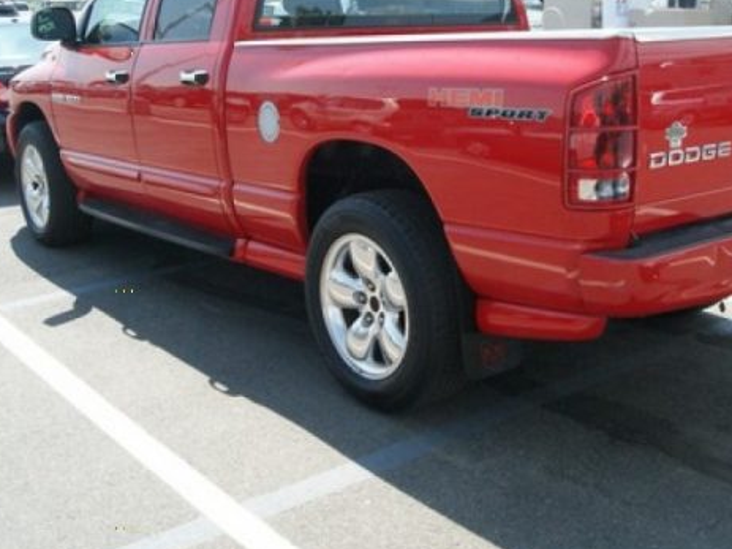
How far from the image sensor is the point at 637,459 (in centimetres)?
369

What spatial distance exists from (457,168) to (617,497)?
125cm

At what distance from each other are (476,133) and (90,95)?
3395mm

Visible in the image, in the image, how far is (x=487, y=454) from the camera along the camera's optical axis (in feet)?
12.5

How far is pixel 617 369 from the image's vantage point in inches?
180

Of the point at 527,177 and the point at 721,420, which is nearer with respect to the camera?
the point at 527,177

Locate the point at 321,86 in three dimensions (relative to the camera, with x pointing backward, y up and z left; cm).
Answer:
(-412, 77, 18)

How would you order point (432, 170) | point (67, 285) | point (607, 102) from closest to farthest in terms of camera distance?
point (607, 102) < point (432, 170) < point (67, 285)

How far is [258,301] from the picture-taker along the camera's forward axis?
19.2ft

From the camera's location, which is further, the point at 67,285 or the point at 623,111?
the point at 67,285

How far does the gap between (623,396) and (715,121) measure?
138 centimetres

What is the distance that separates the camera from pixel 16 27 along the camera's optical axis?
10404 millimetres

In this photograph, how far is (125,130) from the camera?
18.8ft

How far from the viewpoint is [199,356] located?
498 centimetres

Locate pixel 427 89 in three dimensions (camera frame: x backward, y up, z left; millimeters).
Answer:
(-3606, 669, -222)

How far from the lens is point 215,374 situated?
474 cm

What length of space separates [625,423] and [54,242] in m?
4.58

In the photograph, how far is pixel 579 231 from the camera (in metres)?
3.20

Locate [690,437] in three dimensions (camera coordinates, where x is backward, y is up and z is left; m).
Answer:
(-3.85, -0.63, -1.25)

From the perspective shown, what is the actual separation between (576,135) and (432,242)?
0.88 m

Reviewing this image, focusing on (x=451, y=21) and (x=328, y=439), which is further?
(x=451, y=21)

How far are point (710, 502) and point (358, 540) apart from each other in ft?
3.88

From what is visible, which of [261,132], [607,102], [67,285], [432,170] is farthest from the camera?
[67,285]
